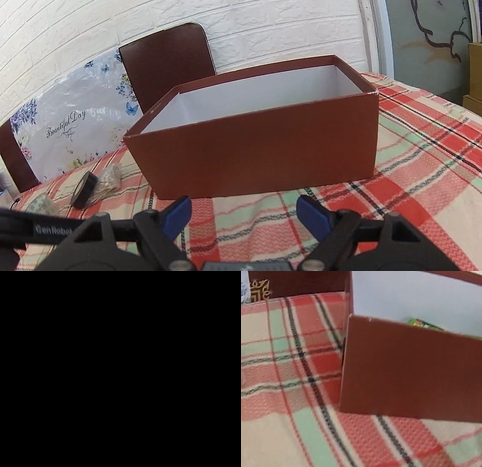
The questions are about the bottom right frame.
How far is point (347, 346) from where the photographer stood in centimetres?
19.7

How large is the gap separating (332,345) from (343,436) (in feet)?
0.450

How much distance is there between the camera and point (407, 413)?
248 mm

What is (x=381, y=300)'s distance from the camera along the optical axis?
35.0 centimetres

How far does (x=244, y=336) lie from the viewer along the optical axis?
0.326 meters

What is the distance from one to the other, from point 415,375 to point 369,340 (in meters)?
0.050

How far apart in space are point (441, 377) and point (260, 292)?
0.336 m

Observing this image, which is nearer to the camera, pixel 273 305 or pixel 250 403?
pixel 250 403

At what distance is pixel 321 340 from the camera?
33.5cm

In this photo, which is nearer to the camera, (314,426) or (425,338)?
(425,338)

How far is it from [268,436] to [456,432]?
0.174 m

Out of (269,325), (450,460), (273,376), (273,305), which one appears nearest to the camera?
(450,460)

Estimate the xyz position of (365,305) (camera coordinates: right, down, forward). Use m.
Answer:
(0.006, -0.083, 0.353)

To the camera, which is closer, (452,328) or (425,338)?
(425,338)

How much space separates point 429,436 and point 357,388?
0.080 meters

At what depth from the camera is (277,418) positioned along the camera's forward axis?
8.98 inches

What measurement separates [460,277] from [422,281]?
2.11 inches

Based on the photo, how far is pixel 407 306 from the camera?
356mm

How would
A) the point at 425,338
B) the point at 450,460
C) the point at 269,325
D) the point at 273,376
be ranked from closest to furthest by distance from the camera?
the point at 425,338
the point at 450,460
the point at 273,376
the point at 269,325

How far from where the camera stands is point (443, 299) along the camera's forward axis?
350 millimetres

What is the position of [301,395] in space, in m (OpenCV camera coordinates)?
(-0.058, 0.025, 0.257)

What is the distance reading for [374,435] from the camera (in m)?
0.229

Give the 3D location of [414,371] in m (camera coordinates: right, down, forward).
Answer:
(0.041, 0.002, 0.211)
